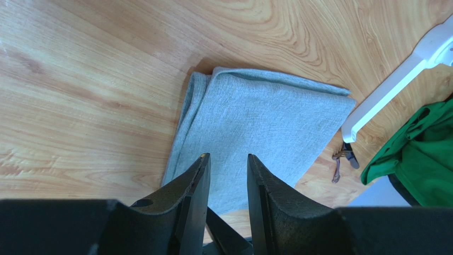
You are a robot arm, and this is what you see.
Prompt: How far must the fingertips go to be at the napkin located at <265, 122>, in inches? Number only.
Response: 5.5

